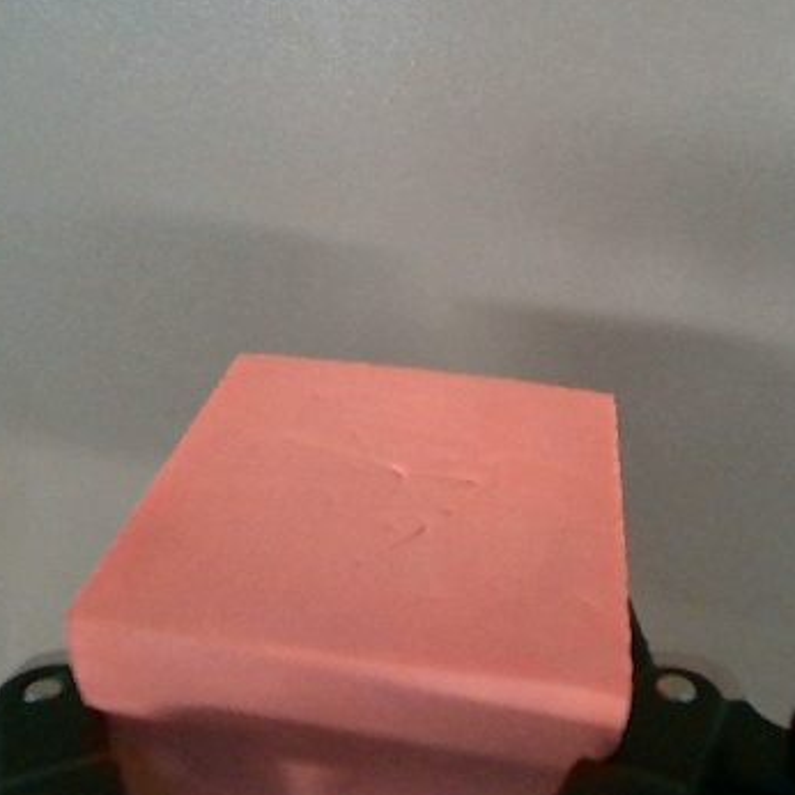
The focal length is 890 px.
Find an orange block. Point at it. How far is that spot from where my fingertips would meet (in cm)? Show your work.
Where the fingertips would meet: pixel (399, 624), depth ≈ 16.4 cm
Orange block: pixel (364, 587), depth ≈ 10.1 cm
Ahead = object depth - fingertip depth = 10.1 - 16.4 = -6.3 cm
Right of the fingertips ≈ 0.0 cm
Down from the fingertips ≈ -2.8 cm
Distance = √(ahead² + right² + down²) = √((-6.3)² + 0.0² + (-2.8)²) = 6.9 cm
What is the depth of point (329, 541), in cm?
10.7
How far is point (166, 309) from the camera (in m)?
0.26
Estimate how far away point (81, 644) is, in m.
0.10
